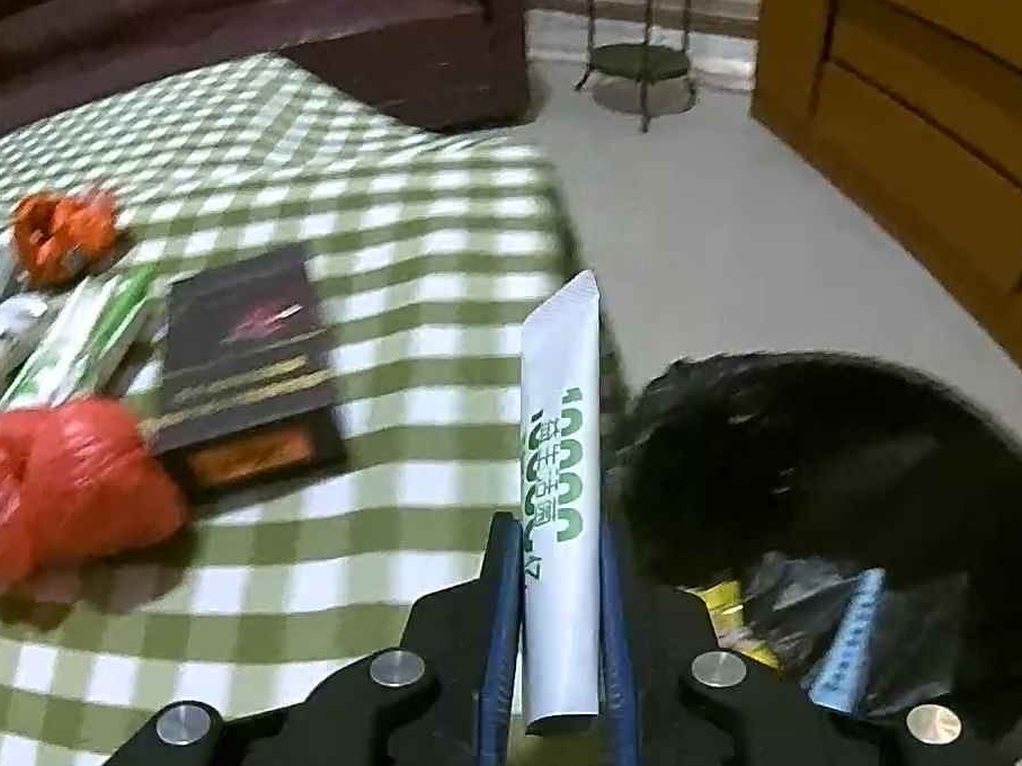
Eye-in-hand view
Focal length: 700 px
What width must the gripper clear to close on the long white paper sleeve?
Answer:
1.4 cm
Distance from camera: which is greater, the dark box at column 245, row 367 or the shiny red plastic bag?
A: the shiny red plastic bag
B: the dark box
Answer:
B
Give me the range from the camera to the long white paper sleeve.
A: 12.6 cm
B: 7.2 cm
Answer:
A
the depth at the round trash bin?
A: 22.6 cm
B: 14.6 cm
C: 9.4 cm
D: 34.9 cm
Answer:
D
